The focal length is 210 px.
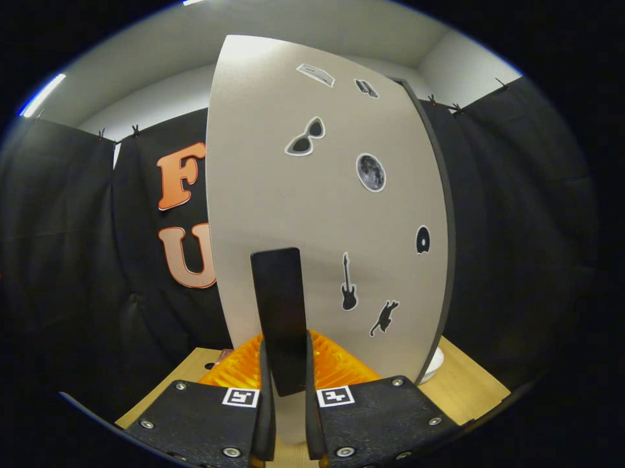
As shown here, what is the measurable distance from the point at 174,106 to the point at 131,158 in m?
0.51

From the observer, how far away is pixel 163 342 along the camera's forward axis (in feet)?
2.25

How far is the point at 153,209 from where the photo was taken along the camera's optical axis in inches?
30.29

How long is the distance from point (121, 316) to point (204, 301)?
43.4 cm

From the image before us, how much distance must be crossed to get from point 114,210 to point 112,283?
0.44m

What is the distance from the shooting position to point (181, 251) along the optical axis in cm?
77.7

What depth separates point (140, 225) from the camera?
0.76 meters

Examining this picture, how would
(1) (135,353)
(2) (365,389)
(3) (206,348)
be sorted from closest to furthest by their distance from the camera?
1. (2) (365,389)
2. (1) (135,353)
3. (3) (206,348)

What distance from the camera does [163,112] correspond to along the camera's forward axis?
0.89 metres

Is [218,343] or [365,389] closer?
[365,389]

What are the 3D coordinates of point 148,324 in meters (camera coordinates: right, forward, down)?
(-0.758, 0.670, 0.490)

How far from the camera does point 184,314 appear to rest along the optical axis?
2.589ft

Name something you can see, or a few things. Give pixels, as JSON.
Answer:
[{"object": "dark door handle", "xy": [278, 312]}]

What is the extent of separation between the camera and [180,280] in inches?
30.59

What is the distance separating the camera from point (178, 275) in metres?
0.78

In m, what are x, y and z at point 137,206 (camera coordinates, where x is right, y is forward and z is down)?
(-0.863, 0.759, -0.166)

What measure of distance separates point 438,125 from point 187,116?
135.5cm

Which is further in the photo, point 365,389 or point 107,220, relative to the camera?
point 107,220
